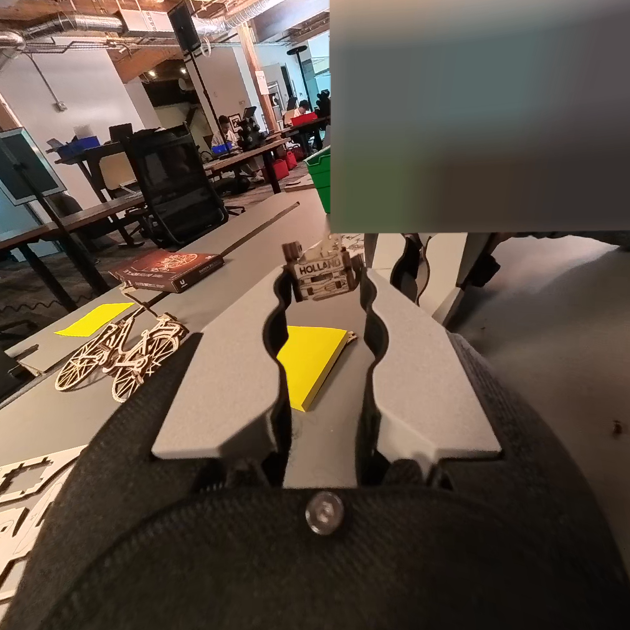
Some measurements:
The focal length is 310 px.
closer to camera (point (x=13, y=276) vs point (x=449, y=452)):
point (x=449, y=452)
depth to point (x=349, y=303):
309 mm
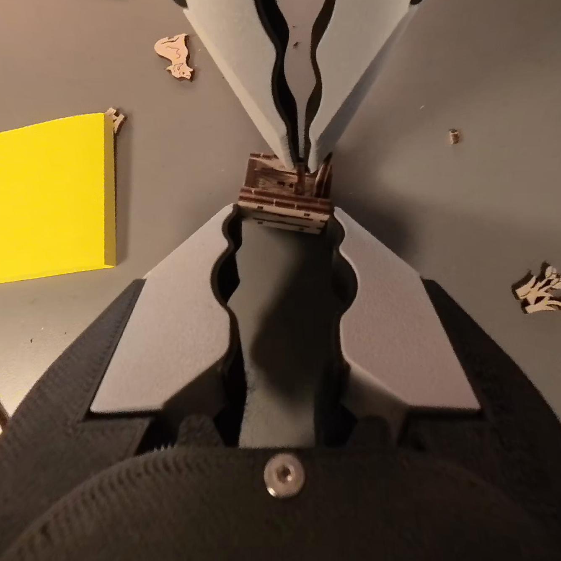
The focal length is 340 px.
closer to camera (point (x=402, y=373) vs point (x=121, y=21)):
point (x=402, y=373)
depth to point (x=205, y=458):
56 mm
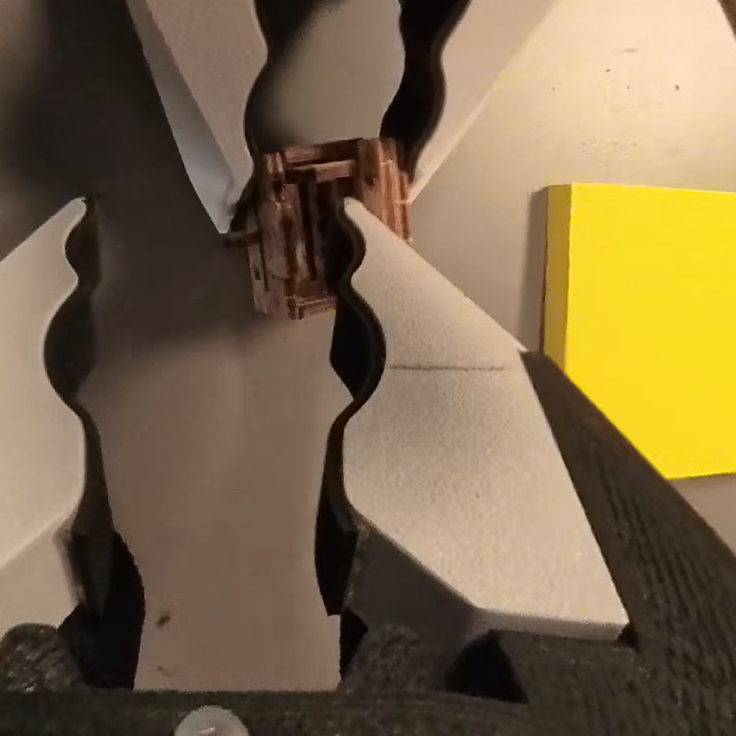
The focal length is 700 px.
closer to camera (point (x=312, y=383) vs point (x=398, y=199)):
point (x=398, y=199)
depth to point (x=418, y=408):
89 mm
